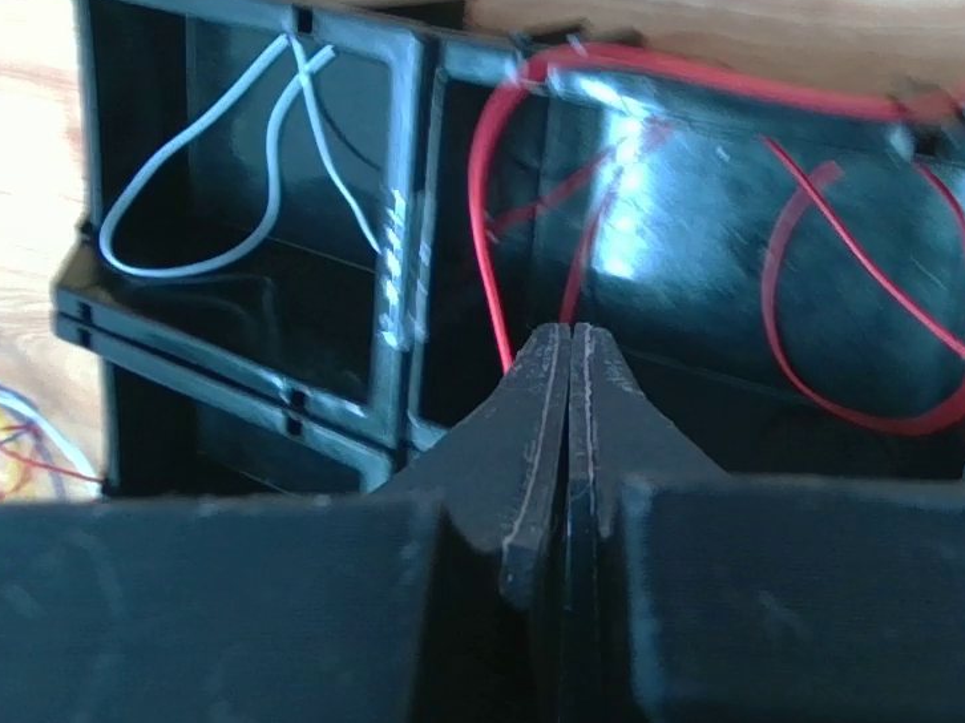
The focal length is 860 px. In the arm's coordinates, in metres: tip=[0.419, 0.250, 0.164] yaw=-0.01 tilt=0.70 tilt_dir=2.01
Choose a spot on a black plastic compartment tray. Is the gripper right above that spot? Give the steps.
Black plastic compartment tray: pixel (334, 330)
Going straight down, the gripper lands at: (718, 192)
Offset right in the image ≈ -0.119 m
Offset up in the image ≈ -0.045 m
Image right, in the arm's axes = (cos(yaw), sin(yaw)) = (cos(-0.01), sin(-0.01)) = (1.000, -0.010)
Image up, in the arm's axes = (-sin(yaw), cos(yaw)) = (0.010, 1.000)
Move = offset right · image right + offset up · image up = -0.119 · (1.000, -0.010) + (-0.045) · (0.010, 1.000) = (-0.119, -0.044) m
Target = tip + move = (0.419, 0.250) + (-0.119, -0.044) = (0.300, 0.206) m
Length of the move = √((-0.119)² + (-0.044)²) = 0.127 m
Lined up (within 0.02 m)? 0.127 ≥ 0.02, so no
